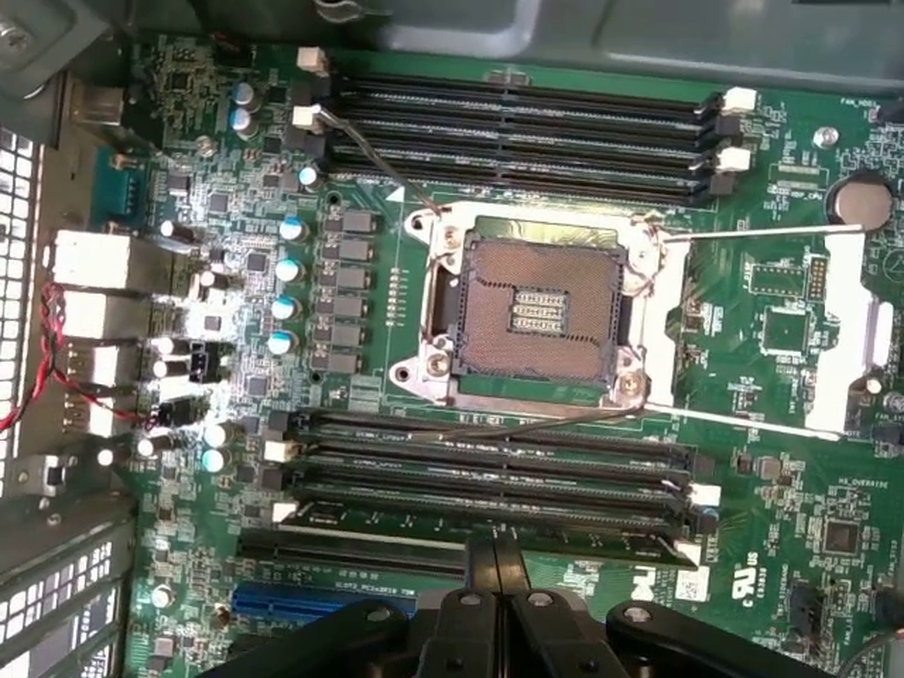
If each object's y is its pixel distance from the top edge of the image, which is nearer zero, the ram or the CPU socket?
the CPU socket
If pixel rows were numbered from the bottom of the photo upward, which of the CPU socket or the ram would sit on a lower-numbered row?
the ram
